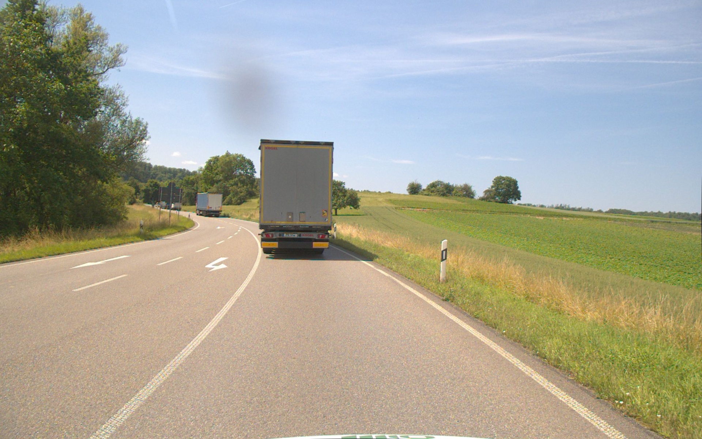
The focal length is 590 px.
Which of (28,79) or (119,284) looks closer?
(119,284)

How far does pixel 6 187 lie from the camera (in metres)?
28.6

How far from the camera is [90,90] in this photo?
3465 centimetres

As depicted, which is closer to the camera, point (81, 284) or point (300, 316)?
point (300, 316)

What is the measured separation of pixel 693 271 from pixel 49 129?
36.5 metres

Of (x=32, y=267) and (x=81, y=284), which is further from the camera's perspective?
(x=32, y=267)

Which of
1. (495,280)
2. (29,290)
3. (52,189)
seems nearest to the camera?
(29,290)

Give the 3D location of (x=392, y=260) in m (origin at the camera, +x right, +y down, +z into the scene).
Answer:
(1.20, 1.41, 19.61)

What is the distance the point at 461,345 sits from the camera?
714 cm

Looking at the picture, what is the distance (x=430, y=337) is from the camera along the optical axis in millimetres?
7644

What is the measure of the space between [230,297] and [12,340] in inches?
171

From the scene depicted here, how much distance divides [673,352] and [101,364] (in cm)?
603

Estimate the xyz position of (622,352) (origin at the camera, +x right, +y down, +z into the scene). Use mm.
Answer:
(2766, 1354, 6143)

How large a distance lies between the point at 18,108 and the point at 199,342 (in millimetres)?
27092

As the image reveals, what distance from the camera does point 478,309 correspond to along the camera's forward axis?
31.7 ft

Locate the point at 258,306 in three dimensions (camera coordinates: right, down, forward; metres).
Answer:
(-1.67, 1.46, 10.05)

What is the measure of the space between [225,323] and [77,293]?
4.56m

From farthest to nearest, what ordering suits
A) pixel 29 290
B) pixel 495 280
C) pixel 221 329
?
pixel 495 280, pixel 29 290, pixel 221 329

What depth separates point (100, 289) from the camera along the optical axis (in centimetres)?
1191

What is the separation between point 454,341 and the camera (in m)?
7.36

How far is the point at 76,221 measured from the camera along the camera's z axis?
46.4 m

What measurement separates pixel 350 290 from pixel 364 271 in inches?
157

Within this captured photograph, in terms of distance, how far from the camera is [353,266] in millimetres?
18362
